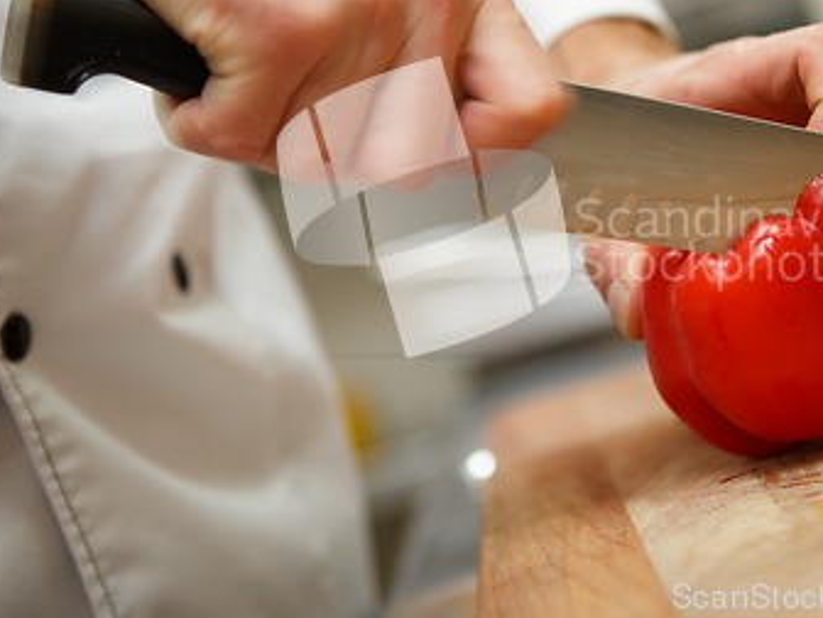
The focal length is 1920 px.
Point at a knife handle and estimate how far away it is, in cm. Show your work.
Position in the image: (91, 38)
Edge pixels: (8, 18), (209, 69)
Size in the image = √((209 − 8)² + (69 − 18)²) = 207 px
Actual size ≈ 5.3 cm
Distance from the camera = focal length × actual size ÷ size in the image = 1920 × 5.3 ÷ 207 = 49.2 cm
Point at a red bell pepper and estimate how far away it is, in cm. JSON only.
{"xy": [802, 324], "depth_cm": 56.0}
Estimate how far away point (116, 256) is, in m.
0.660
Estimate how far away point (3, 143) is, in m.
0.624
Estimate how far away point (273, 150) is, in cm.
50.4
